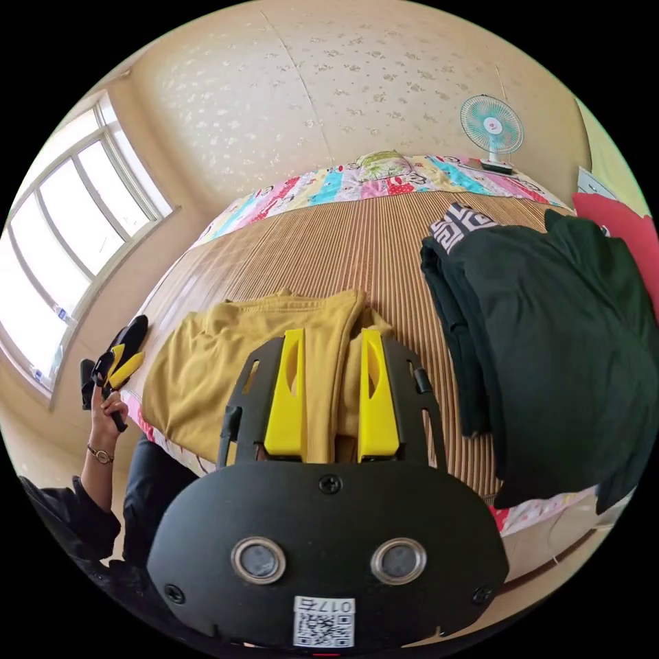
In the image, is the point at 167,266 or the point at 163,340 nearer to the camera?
the point at 163,340

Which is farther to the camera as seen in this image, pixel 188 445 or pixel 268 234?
pixel 268 234

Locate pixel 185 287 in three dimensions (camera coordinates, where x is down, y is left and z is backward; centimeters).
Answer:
(-23.5, 70.4, -77.9)

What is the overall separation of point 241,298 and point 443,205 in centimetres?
78.3

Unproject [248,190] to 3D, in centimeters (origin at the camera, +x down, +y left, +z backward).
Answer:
(-153.8, 85.3, -160.2)

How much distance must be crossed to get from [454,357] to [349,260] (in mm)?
366

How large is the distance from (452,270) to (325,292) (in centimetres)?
28.1

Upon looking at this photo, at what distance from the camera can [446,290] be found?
30.6 centimetres

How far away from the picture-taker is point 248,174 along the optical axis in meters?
1.44

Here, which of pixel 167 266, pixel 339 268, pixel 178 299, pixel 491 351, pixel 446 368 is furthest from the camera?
pixel 167 266

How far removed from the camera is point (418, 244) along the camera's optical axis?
45.9 cm

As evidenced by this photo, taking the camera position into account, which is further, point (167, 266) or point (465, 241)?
point (167, 266)

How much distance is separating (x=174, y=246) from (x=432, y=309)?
7.720 ft

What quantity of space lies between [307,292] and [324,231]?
0.32 meters

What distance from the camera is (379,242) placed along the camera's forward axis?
1.675 feet

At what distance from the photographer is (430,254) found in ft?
1.16

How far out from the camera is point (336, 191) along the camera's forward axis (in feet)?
2.97

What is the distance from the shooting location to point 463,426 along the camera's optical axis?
0.662 feet

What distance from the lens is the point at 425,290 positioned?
374 mm

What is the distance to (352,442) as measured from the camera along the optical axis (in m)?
0.25

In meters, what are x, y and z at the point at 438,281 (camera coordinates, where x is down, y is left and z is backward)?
(-0.103, -0.213, -0.327)

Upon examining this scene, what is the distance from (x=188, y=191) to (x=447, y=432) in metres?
2.89

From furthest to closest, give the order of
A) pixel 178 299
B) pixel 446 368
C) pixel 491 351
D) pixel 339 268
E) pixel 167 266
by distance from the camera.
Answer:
pixel 167 266, pixel 178 299, pixel 339 268, pixel 446 368, pixel 491 351
